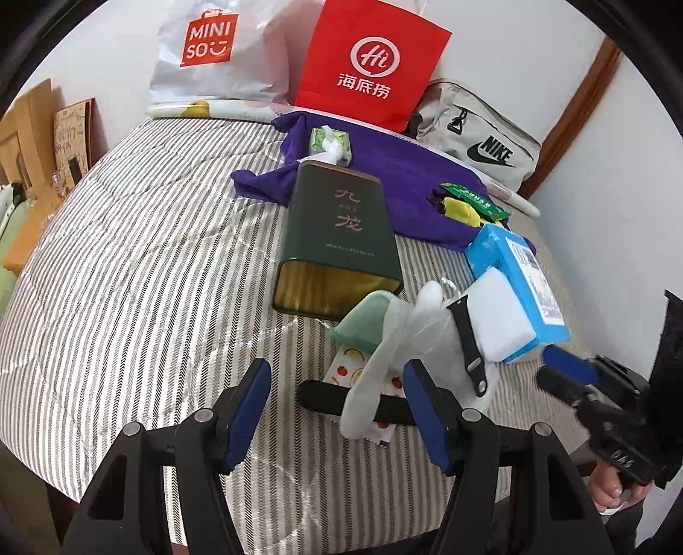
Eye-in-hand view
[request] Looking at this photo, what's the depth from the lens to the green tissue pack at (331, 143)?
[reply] Close to 10.8 inches.
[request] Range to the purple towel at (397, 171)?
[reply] Maybe 14.4 inches.
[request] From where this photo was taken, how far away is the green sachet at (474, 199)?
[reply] Approximately 14.2 inches.
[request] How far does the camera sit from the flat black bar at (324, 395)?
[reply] The flat black bar at (324, 395) sits about 6.3 inches away.
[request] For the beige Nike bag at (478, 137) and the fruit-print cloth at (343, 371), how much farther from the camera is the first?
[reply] Approximately 9.1 inches.
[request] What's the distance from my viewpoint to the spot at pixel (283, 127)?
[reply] Maybe 13.1 inches.
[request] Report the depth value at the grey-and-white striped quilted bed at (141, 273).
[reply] Somewhere near 6.7 inches.
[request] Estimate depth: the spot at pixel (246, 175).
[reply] Its depth is about 8.8 inches.
